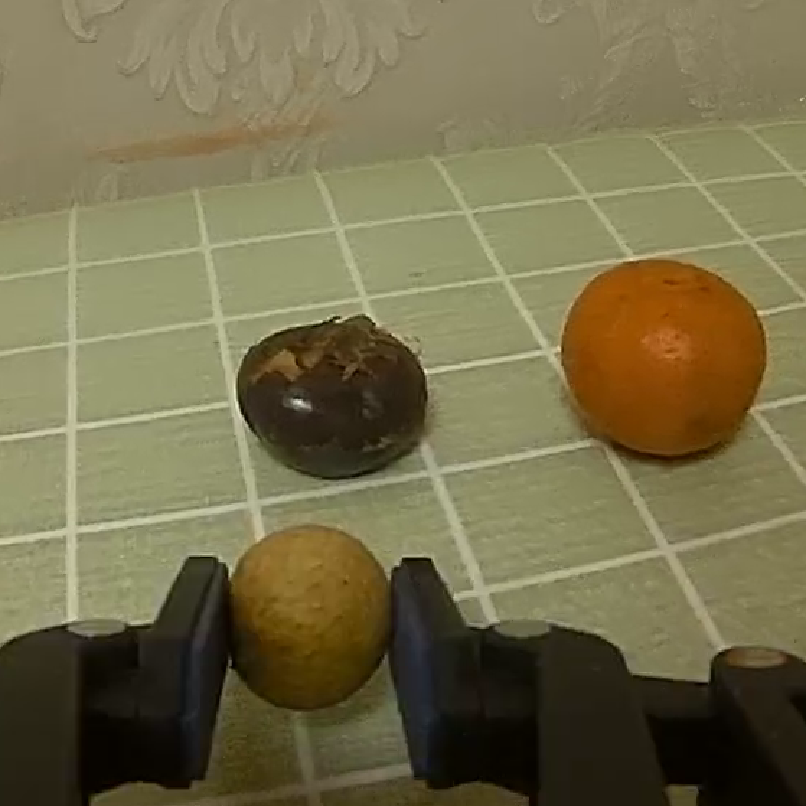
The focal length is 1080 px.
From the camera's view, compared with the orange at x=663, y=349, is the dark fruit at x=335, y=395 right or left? left
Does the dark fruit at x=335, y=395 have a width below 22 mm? No
